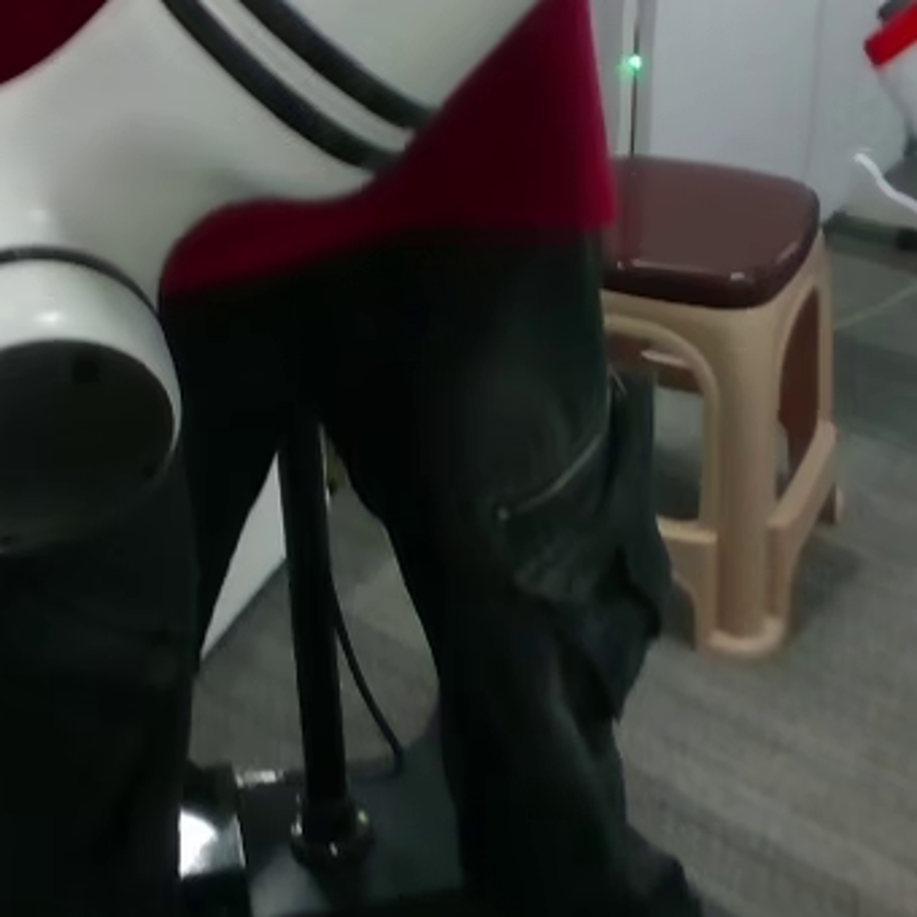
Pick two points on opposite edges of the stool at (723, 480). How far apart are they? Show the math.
Physical size ~ 55.0 cm
Edges: (713, 166), (730, 653)
Apparent size = sqrt((730 - 713)**2 + (653 - 166)**2) = 487 px
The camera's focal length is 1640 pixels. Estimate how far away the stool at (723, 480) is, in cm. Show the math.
Depth = focal length * physical size / apparent size = 1640 * 55.0 / 487 = 185.2 cm
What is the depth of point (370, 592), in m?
1.987
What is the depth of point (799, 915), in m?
1.531
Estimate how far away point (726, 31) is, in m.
2.222
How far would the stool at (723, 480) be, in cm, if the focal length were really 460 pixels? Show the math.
Depth = focal length * physical size / apparent size = 460 * 55.0 / 487 = 52.0 cm
